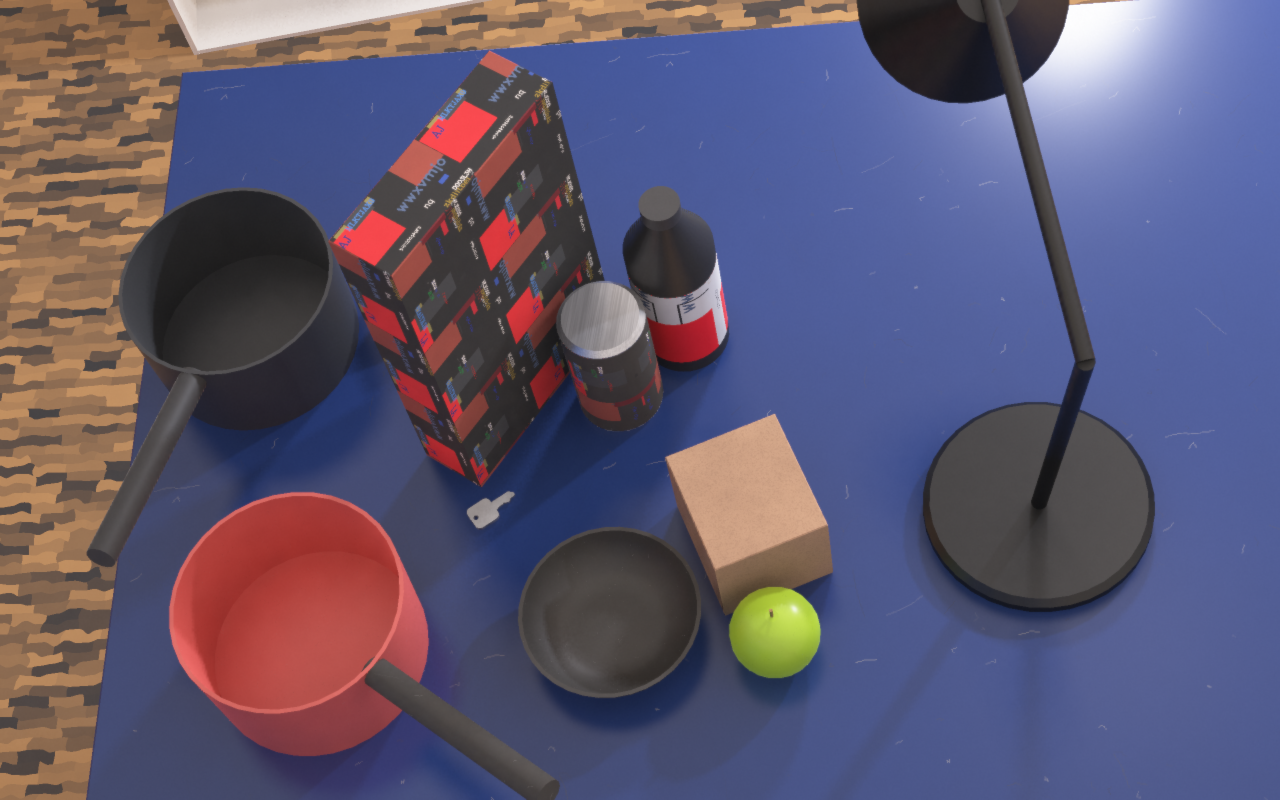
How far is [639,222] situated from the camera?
1563 mm

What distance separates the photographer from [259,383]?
164.2 cm

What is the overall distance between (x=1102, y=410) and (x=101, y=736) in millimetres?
785

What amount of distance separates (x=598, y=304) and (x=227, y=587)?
350 mm

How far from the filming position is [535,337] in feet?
5.276

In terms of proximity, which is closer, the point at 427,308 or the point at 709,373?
the point at 427,308

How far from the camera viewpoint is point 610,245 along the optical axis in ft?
5.724

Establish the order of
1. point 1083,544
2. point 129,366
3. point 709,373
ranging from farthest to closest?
point 129,366, point 709,373, point 1083,544

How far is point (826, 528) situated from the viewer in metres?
1.515

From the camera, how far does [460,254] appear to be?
1.449 m

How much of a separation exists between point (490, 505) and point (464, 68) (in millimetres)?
424

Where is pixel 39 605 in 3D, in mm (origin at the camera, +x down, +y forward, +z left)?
(228, 2388, 667)

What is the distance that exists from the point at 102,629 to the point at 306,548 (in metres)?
0.819

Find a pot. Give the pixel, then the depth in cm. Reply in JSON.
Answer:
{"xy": [226, 315], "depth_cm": 175.4}

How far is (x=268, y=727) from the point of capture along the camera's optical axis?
1.510 m

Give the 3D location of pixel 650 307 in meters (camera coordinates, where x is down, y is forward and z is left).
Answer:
(-0.069, 1.604, -0.008)

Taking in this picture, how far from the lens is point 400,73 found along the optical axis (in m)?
1.857

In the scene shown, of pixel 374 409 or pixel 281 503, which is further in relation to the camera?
pixel 374 409
